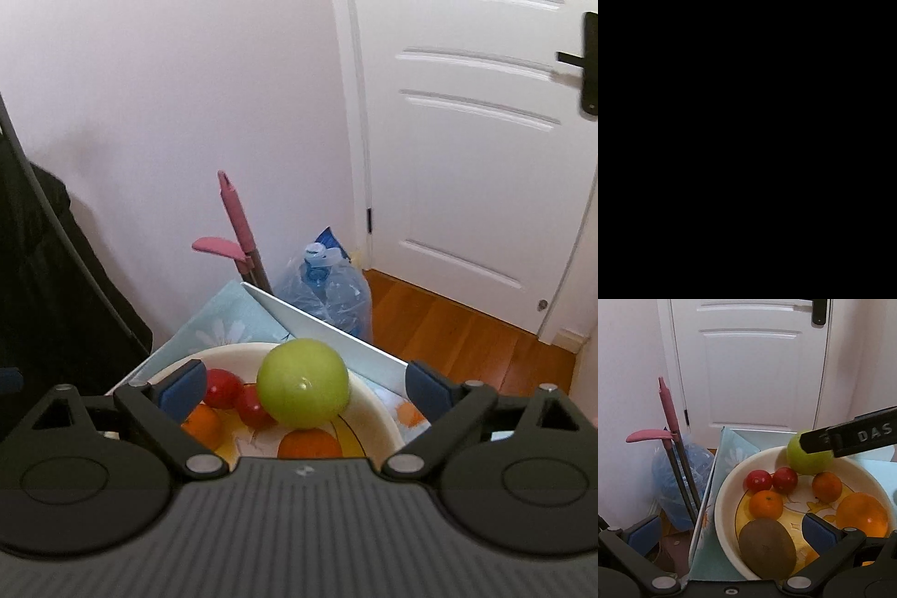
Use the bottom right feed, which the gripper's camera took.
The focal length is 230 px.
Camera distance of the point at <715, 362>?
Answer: 112.6 centimetres.
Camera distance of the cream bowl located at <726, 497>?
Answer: 24.0 centimetres.
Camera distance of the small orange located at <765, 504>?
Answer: 22.8 centimetres.
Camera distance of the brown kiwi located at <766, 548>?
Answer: 18.4 centimetres.
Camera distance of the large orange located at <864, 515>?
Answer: 19.4 centimetres.
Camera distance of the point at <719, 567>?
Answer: 20.1 centimetres.
